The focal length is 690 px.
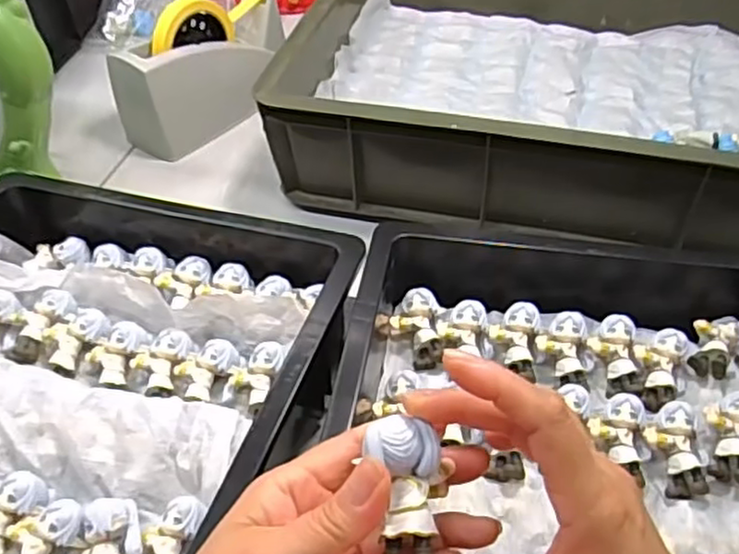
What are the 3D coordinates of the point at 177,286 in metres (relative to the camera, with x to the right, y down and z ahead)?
(-0.143, 0.008, 0.535)

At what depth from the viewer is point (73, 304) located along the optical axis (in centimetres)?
52.7

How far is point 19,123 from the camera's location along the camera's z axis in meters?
0.61

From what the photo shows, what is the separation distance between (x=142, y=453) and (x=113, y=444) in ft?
0.07

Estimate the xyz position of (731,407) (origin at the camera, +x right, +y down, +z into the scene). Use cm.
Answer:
(24.1, 8.7, 43.5)

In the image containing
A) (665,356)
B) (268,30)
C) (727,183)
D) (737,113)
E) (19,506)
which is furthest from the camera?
(268,30)

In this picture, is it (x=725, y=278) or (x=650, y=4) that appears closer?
(x=725, y=278)

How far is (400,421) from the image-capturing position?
267 millimetres

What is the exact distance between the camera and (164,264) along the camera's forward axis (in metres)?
0.55

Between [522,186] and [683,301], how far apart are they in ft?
0.55

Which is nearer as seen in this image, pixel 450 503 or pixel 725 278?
pixel 450 503

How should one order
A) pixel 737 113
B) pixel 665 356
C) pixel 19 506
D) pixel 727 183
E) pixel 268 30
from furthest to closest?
pixel 268 30, pixel 737 113, pixel 727 183, pixel 665 356, pixel 19 506

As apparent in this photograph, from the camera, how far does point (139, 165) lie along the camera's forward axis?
72.5cm

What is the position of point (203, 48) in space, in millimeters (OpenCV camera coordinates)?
(-163, -225, 724)

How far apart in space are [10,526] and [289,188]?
37.2cm

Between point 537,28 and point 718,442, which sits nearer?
point 718,442

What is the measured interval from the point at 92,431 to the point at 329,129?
30.9cm

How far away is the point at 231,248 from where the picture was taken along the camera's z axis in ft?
1.85

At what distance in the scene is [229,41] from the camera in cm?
75.6

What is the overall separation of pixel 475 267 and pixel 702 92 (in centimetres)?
37.2

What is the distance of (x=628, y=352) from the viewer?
47.9 cm

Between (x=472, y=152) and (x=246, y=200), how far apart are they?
23.6 centimetres

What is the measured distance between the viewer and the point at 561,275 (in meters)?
0.54
